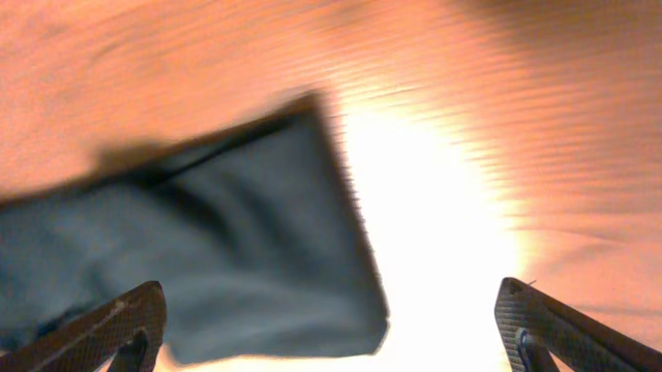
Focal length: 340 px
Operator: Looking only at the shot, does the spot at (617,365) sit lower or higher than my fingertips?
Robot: In the shot, the spot at (617,365) appears lower than the fingertips.
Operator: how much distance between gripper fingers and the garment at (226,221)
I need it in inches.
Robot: It measures 5.3 in.
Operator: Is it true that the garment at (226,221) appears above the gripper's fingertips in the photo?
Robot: Yes.
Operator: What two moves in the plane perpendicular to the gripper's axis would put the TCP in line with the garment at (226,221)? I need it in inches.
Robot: Shift 2.6 in left and 1.5 in down.
